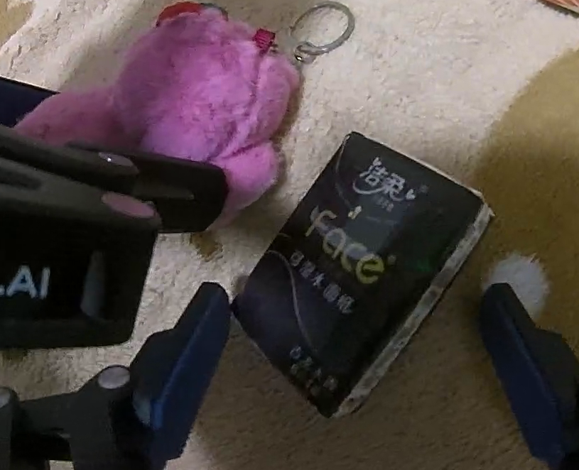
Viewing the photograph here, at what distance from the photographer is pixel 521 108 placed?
124 millimetres

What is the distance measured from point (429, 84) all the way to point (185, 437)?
0.125m

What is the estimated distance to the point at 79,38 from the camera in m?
0.181

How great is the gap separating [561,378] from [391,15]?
0.431 ft

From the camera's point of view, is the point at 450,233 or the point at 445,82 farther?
the point at 445,82

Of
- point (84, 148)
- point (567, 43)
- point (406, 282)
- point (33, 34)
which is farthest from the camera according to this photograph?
point (33, 34)

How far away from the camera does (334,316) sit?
10.8 centimetres

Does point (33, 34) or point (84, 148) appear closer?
point (84, 148)

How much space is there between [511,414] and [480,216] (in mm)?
62

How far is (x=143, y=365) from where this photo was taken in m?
0.086

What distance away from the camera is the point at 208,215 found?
0.372ft

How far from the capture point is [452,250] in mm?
98

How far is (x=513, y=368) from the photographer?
3.43 inches

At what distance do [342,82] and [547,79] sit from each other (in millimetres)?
72

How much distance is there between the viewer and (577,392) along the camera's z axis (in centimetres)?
6.9

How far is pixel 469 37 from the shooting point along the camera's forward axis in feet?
0.436

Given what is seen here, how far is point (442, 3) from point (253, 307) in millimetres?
125

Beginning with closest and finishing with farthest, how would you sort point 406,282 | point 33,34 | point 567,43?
point 406,282 < point 567,43 < point 33,34

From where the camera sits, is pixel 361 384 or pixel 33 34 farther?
pixel 33 34

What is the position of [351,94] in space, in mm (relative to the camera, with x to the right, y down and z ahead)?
(20, -46, 139)

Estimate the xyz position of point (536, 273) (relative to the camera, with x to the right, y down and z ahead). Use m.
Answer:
(0.072, 0.013, 0.114)

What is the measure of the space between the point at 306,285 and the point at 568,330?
78 millimetres

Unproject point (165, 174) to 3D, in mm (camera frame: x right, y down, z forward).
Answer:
(-29, -13, 97)
